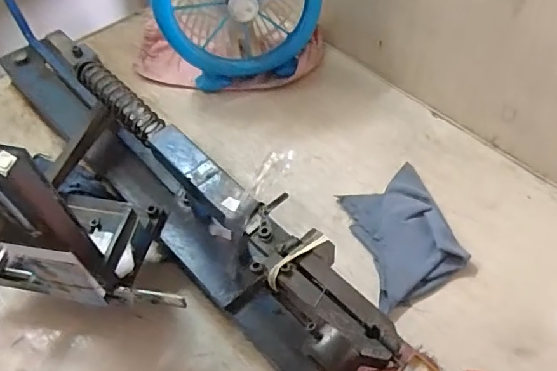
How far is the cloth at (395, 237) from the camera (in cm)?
55.6
